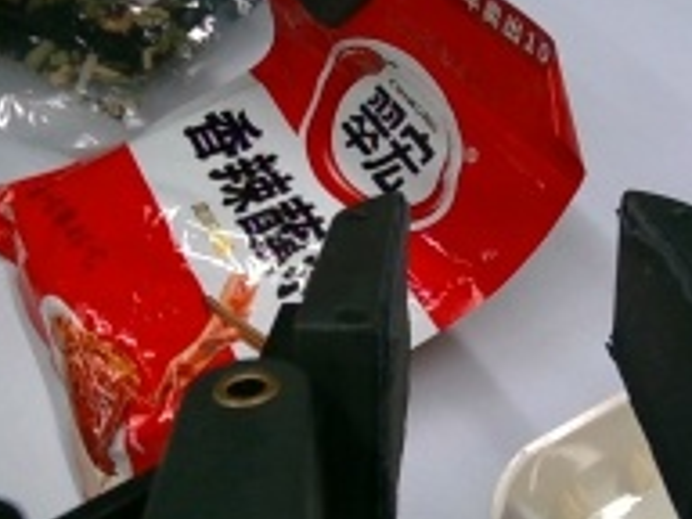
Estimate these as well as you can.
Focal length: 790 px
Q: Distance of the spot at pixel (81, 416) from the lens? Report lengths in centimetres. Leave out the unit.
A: 25.3
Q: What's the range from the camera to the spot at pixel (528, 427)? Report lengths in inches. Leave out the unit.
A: 9.9
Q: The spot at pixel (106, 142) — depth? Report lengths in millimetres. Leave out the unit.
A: 340
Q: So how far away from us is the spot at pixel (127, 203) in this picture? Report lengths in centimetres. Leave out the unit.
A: 29.9
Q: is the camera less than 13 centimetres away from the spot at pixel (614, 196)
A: No
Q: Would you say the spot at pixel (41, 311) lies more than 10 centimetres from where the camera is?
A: Yes
